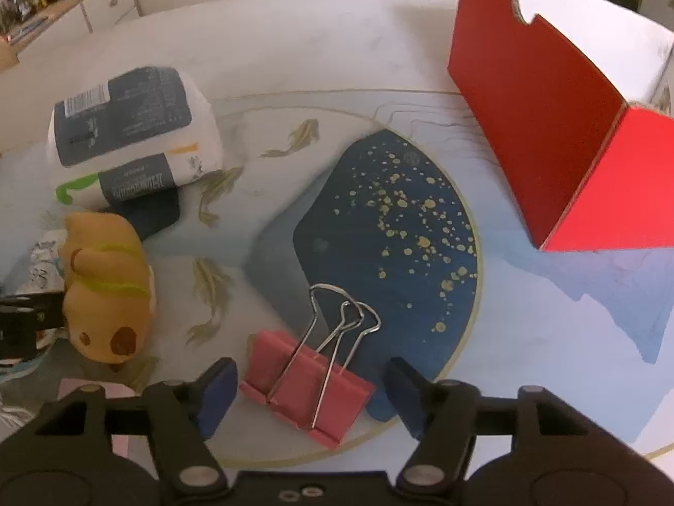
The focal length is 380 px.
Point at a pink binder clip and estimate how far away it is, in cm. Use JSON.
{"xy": [314, 393], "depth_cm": 13.3}
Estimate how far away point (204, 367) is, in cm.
17.2
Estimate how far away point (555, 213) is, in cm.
16.9
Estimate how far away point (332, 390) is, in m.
0.131
